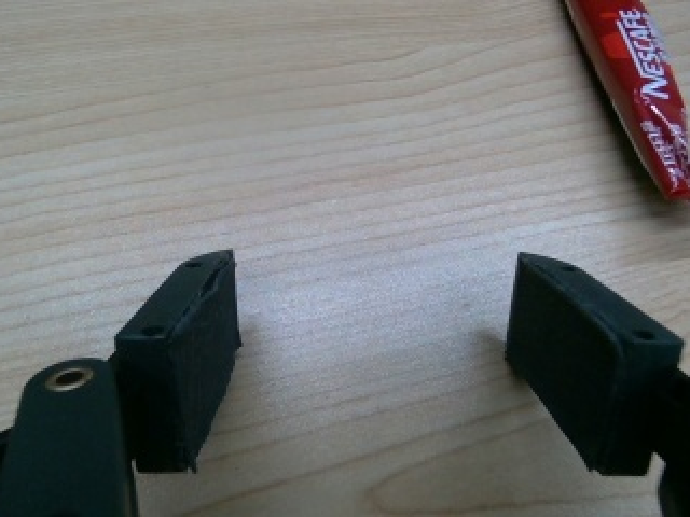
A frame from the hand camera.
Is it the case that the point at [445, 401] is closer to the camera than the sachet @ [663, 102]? yes
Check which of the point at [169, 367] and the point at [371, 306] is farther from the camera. point at [371, 306]
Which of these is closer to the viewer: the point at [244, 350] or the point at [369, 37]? point at [244, 350]
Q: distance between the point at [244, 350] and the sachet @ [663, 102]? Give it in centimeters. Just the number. 12.8
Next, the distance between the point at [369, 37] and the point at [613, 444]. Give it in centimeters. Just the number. 14.5
